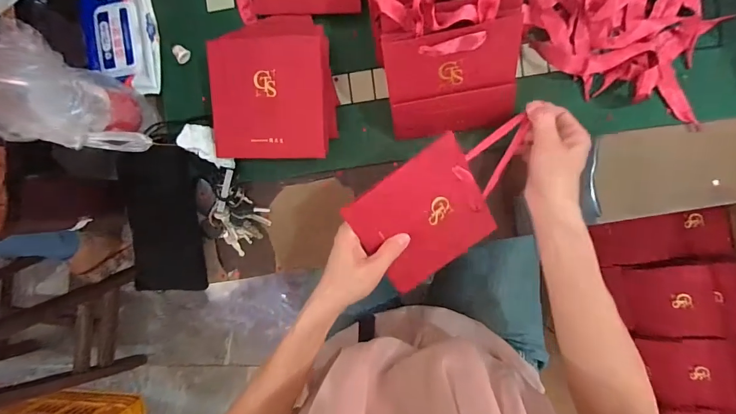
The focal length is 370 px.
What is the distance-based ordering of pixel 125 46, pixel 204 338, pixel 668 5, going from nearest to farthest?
pixel 668 5 → pixel 125 46 → pixel 204 338

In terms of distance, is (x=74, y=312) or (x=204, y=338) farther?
(x=204, y=338)

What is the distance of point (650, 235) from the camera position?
729 millimetres

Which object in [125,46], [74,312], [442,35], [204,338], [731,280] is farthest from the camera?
[204,338]

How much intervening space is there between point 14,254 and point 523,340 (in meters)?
1.353

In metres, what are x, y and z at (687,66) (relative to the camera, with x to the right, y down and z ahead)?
(0.368, -0.162, 0.424)

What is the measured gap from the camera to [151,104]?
496 mm

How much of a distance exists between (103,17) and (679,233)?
3.404 feet

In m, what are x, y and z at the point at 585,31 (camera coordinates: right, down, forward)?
(0.255, -0.205, 0.431)

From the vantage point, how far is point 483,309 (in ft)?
1.856

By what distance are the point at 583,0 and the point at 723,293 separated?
0.626 metres

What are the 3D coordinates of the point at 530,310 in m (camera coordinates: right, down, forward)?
(0.236, 0.150, 0.533)

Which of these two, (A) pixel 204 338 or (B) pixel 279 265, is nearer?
(B) pixel 279 265

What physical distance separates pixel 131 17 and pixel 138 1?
23 millimetres

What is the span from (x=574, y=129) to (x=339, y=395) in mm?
357

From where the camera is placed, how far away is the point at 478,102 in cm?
42.1

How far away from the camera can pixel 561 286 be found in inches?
14.95

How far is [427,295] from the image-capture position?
630mm

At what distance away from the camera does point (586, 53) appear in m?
0.438

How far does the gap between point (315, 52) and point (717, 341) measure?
864 mm

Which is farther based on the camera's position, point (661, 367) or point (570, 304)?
point (661, 367)

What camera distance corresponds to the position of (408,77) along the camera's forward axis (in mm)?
395

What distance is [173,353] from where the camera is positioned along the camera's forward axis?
103.7 cm
